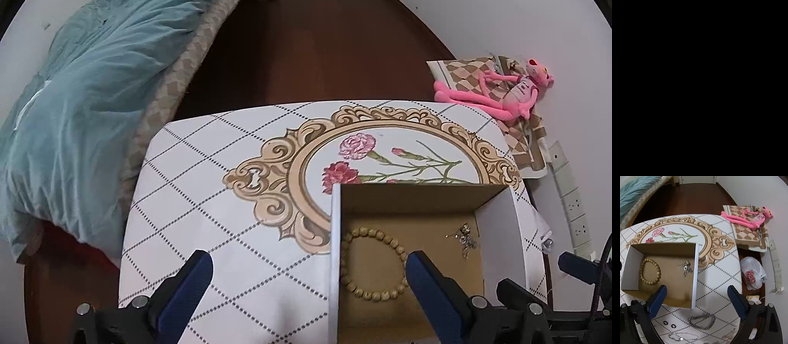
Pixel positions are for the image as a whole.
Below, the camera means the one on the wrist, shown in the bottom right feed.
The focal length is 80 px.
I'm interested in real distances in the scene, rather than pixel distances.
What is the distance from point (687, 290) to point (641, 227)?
31.6 centimetres

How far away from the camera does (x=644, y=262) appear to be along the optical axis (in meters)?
0.191

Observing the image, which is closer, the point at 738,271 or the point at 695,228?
the point at 738,271

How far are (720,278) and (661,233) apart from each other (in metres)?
0.231

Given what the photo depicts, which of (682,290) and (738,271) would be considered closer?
(682,290)

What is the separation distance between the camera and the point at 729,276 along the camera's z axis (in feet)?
0.673

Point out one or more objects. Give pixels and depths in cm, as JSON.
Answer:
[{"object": "box", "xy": [695, 274], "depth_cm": 12.9}, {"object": "bench", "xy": [718, 279], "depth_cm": 20.0}]

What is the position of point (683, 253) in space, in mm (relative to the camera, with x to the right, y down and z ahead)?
(-49, -17, 187)

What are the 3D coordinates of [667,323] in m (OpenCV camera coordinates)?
(-0.094, 0.172, 0.147)

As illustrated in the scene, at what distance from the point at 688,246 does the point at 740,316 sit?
14.8cm

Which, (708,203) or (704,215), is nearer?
(704,215)

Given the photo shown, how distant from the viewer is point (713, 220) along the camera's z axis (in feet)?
0.864

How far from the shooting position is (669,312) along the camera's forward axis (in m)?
0.161

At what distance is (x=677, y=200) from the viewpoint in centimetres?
97.1

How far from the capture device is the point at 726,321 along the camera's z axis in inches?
6.46

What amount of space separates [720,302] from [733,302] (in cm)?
11.1

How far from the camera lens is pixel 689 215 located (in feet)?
0.863

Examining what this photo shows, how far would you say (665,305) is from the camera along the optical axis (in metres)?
0.108
